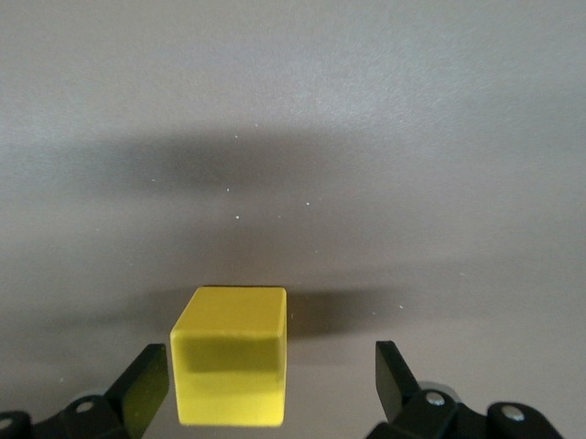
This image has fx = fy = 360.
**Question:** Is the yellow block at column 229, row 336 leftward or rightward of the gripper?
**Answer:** left

